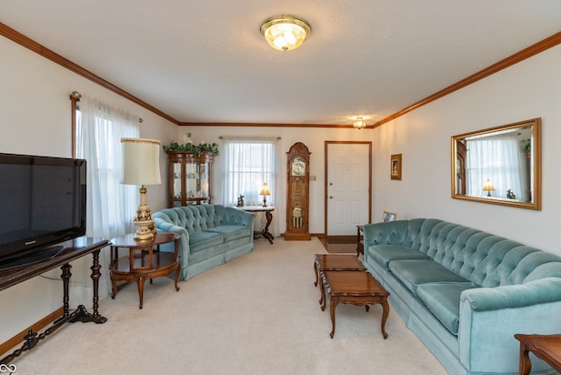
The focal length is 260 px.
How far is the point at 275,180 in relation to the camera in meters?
5.73

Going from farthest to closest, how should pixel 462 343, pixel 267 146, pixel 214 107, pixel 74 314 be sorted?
pixel 267 146 > pixel 214 107 > pixel 74 314 > pixel 462 343

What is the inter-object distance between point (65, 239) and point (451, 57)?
3.82m

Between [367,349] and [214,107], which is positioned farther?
[214,107]

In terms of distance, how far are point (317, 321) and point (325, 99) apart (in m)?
2.92

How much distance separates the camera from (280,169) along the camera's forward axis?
18.8 feet

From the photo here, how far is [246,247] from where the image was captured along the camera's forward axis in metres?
4.68

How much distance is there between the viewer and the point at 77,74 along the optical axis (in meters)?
2.82

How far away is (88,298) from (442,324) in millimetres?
3321

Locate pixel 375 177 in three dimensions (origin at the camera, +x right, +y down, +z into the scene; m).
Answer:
(2.08, -0.23, 5.78)

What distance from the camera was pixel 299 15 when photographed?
6.11 ft

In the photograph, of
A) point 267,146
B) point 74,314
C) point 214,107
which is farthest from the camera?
point 267,146

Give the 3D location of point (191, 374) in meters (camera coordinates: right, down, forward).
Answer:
(-0.62, 1.31, 1.86)

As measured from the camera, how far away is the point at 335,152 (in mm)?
5813

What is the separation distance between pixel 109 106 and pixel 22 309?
2.26 metres

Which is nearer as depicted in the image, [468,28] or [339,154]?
[468,28]

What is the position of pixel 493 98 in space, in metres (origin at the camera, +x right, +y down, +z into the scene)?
(2.18, -0.91, 2.69)

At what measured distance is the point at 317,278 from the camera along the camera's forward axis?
3.27 meters

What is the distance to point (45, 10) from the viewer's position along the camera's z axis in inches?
72.7

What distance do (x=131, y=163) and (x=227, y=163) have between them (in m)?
2.86

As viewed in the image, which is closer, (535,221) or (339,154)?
(535,221)

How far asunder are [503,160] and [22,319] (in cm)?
454

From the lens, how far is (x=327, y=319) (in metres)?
2.57
